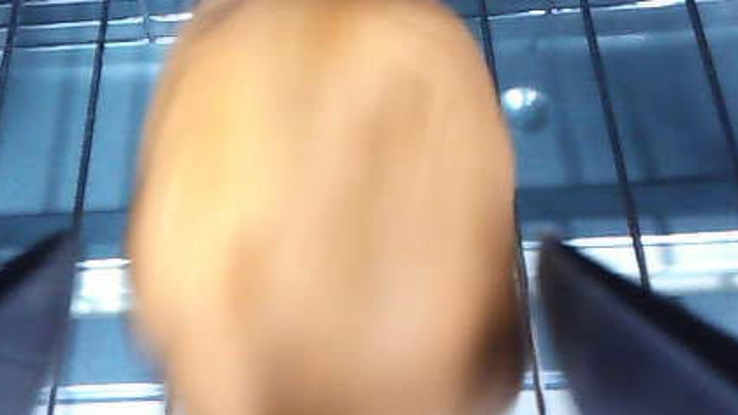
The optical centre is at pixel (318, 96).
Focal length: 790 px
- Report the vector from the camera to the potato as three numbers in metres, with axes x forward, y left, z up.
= (0.080, -0.001, -0.013)
